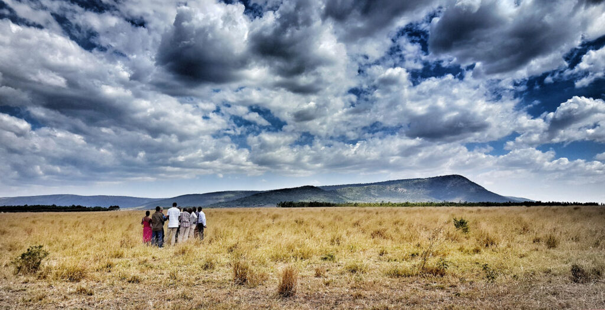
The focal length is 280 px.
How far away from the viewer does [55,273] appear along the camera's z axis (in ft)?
28.0

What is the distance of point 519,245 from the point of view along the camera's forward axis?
11984 millimetres

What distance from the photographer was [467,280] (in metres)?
7.75

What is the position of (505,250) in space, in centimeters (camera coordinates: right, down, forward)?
(795, 374, 1116)

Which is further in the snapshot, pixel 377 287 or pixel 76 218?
pixel 76 218

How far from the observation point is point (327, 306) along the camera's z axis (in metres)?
6.00

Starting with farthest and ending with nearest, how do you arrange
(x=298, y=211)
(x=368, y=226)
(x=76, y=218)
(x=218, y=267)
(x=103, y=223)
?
(x=298, y=211) → (x=76, y=218) → (x=103, y=223) → (x=368, y=226) → (x=218, y=267)

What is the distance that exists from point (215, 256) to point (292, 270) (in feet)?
17.3

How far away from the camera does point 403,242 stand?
13625mm

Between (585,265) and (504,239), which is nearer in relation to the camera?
(585,265)

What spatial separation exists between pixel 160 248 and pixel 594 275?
15.6 meters

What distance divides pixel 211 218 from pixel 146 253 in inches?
755

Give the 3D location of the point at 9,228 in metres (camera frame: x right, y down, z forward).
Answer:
(-21.15, 5.30, 20.53)

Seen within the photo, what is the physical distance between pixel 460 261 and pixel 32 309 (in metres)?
11.9

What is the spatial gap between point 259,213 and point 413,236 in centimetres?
2740

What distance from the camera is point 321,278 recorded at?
8273 millimetres

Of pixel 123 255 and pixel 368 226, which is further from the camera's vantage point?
pixel 368 226

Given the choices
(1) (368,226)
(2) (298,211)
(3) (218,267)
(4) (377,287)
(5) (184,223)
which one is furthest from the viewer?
(2) (298,211)

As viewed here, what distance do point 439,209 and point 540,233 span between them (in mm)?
33932

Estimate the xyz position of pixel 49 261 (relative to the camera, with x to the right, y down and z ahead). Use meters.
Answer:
(-9.33, 3.94, 10.52)

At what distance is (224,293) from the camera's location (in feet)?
22.9

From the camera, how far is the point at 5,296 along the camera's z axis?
23.1 ft

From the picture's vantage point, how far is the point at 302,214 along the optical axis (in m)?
35.3
